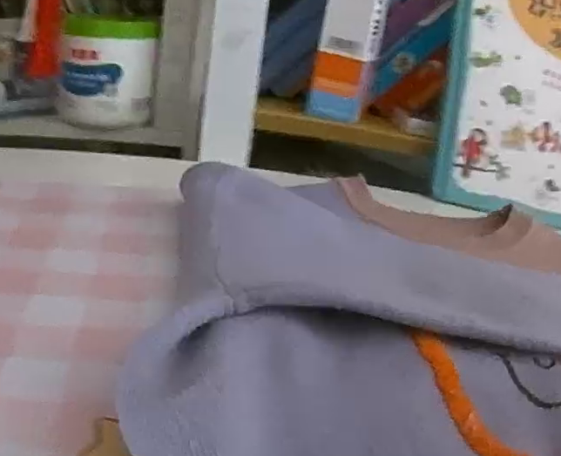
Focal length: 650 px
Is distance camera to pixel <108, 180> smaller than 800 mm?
Yes.

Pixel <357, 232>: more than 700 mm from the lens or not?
No.

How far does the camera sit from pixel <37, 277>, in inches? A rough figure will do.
The depth of pixel <37, 277> is 12 in.

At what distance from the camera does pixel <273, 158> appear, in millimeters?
The camera is separated from pixel <273, 158> by 557 mm.

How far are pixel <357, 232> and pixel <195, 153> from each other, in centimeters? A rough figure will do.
In the real scene, pixel <357, 232> and pixel <195, 153> are separated by 22 cm, point to point.

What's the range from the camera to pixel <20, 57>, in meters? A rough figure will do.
The distance between the lens and pixel <20, 57> is 0.59 m.

